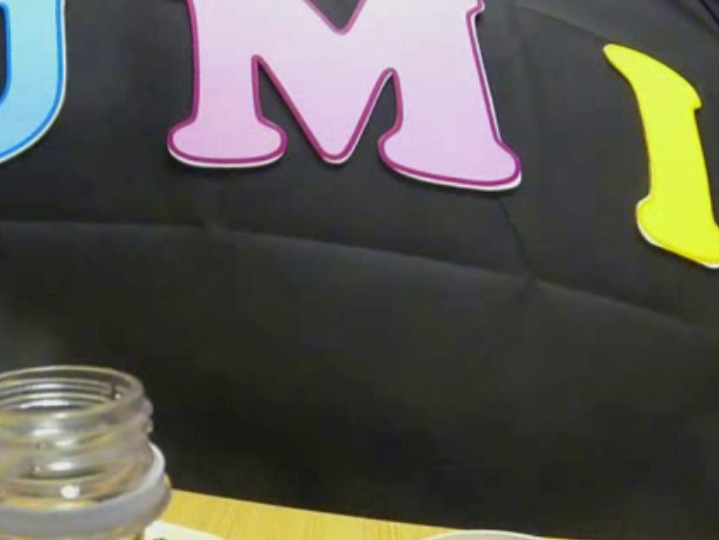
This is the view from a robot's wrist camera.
Ranking pixel x=121, y=425 and pixel x=49, y=292 by distance from the camera, which comes out farther? Use a full sentence.
Comparing pixel x=49, y=292 and pixel x=121, y=425, the more distant object is pixel x=49, y=292.
If I'm looking through this camera, how far away is pixel x=383, y=309? Use a full sentence.
Pixel x=383, y=309 has a depth from the camera of 0.532 m.
Does pixel x=388, y=368 appear deeper in the image than pixel x=123, y=492?
yes
How far away does pixel x=304, y=156 sit from the point where this was shot? Use a full sentence.
Pixel x=304, y=156 sits 0.531 m from the camera.
distance from camera to pixel x=283, y=321? Use a full sentence.
Pixel x=283, y=321 appears at a camera distance of 0.523 m.
